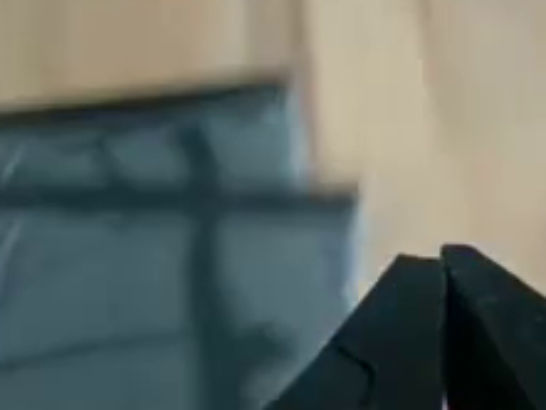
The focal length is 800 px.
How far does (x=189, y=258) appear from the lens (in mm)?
264

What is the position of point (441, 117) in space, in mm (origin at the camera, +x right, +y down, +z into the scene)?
(62, -32, 288)

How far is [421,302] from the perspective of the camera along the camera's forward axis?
0.084 m

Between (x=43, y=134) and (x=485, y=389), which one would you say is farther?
(x=43, y=134)

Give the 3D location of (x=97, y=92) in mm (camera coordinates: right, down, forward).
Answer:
(-63, -41, 297)

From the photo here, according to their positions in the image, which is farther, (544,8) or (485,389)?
(544,8)

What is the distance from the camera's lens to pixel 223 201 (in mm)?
272

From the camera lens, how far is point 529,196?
0.274 meters

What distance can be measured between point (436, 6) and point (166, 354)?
0.540 ft

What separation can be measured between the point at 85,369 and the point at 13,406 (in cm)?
2.2

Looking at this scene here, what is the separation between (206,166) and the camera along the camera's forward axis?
278 millimetres

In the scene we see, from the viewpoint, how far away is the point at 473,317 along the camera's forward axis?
8.3 centimetres

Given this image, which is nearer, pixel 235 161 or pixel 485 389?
pixel 485 389

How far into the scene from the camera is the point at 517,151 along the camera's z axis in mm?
281

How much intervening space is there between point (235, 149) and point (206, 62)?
0.040m

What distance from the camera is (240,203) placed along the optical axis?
0.272 m

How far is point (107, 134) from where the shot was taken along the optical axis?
0.286 m

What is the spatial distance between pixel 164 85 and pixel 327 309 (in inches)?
4.09

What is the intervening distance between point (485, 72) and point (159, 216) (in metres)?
0.131

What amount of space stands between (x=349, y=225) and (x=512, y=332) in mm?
195

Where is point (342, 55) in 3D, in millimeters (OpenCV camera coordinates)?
(27, -57, 299)
